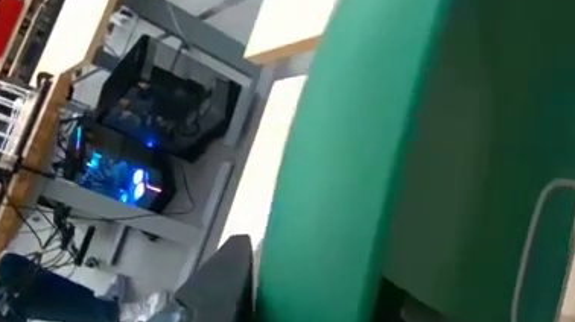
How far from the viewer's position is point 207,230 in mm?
2107

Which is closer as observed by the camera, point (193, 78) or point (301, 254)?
point (301, 254)

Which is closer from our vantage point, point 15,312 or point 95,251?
point 15,312

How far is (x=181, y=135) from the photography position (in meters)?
2.349

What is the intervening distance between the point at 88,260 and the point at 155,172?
75.5cm

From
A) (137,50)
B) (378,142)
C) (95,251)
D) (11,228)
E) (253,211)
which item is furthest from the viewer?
(95,251)

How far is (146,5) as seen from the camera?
5.929ft

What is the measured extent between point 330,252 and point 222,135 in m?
2.265

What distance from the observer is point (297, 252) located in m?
0.070

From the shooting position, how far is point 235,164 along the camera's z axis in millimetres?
2147

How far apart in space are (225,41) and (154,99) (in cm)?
41.2

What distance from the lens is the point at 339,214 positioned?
68 millimetres

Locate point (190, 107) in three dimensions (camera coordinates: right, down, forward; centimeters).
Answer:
(-44.0, -24.4, 220.6)

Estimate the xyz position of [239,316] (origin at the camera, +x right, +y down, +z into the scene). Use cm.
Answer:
(-0.7, 2.2, 7.0)

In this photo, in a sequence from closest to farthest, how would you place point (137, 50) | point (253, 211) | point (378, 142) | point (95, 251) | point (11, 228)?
point (378, 142), point (253, 211), point (11, 228), point (137, 50), point (95, 251)

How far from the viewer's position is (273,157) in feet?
1.830

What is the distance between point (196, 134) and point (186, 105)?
0.178 metres

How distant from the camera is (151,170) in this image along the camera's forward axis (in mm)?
2468

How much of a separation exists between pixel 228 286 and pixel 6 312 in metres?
2.077

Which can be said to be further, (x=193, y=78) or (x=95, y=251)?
(x=95, y=251)

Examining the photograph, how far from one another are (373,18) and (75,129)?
2.420 metres

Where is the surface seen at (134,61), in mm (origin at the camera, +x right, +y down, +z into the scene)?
(-659, -429, 2071)

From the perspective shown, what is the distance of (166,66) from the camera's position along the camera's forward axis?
2.077m
